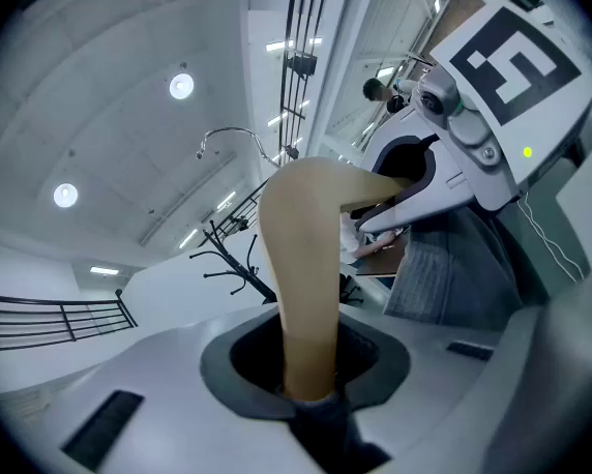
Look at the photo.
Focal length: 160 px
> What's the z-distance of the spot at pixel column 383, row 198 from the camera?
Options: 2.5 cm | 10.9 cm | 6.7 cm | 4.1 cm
10.9 cm
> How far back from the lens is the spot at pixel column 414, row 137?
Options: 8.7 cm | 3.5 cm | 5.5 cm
8.7 cm
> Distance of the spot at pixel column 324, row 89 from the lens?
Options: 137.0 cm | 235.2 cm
235.2 cm
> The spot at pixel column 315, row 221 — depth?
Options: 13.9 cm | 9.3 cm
9.3 cm
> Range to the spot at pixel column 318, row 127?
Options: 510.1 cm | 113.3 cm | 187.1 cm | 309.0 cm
309.0 cm
